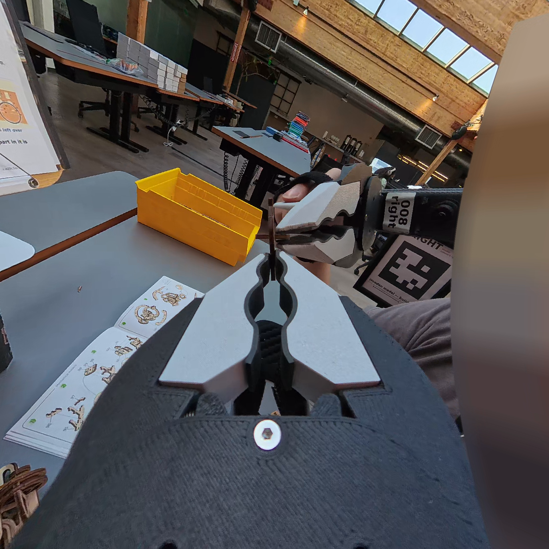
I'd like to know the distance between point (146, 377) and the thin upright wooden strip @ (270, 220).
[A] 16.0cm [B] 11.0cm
B

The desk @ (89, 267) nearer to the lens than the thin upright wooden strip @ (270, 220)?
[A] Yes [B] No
B

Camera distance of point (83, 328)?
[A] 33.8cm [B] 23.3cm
A

